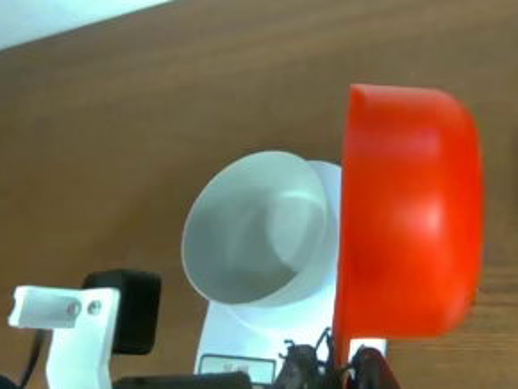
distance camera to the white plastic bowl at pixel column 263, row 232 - 46.2 cm
